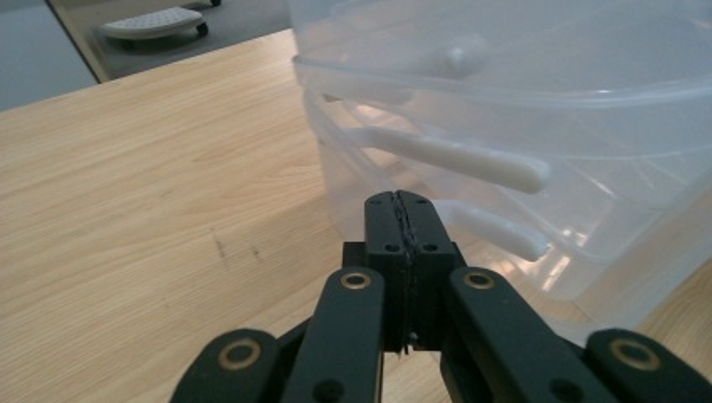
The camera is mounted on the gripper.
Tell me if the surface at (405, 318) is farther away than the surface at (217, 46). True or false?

false

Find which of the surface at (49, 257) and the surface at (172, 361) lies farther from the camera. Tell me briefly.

The surface at (49, 257), by depth.

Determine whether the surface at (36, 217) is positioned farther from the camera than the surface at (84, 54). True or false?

false

